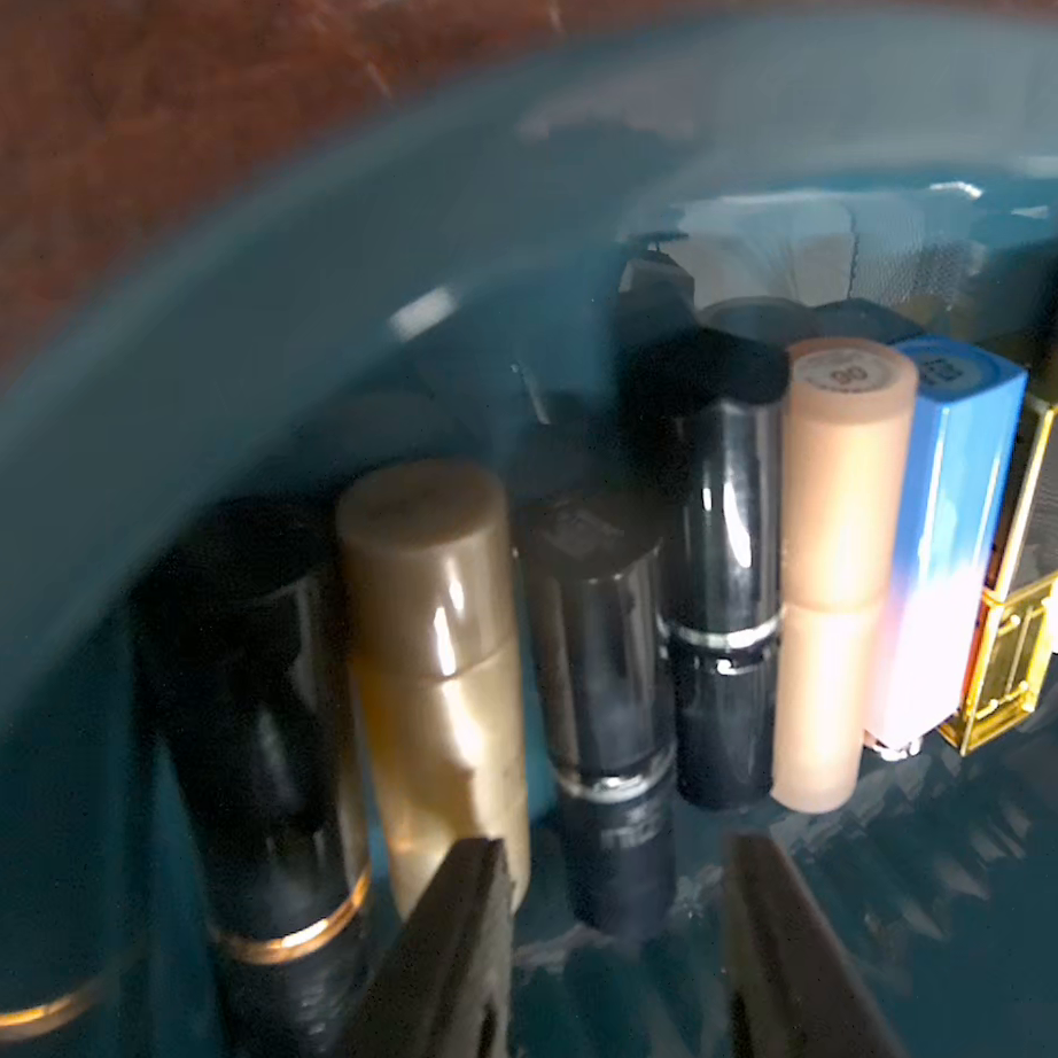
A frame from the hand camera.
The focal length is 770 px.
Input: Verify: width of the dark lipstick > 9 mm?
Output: yep
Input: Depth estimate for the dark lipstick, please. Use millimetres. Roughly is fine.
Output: ~110 mm
